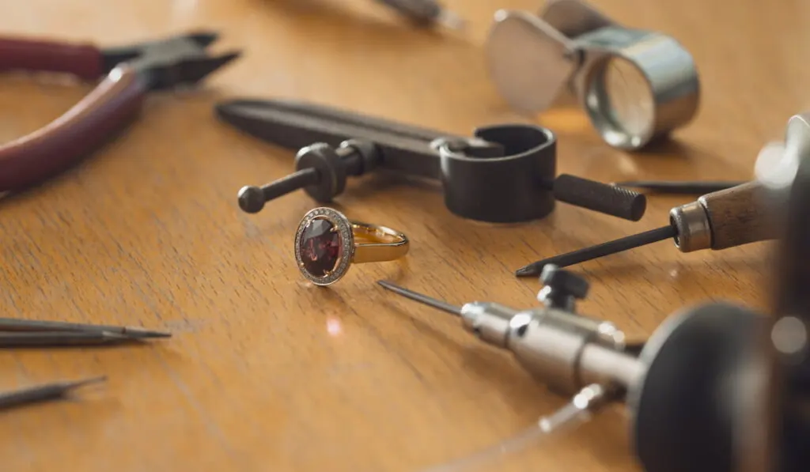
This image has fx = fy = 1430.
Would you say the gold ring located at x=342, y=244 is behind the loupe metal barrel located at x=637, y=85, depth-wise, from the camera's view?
No
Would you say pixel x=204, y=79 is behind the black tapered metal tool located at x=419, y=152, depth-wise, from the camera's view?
Yes
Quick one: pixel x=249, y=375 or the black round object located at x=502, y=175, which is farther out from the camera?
black round object located at x=502, y=175
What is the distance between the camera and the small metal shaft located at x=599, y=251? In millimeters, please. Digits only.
293
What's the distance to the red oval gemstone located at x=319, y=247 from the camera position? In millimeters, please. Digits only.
289
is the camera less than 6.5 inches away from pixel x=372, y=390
No
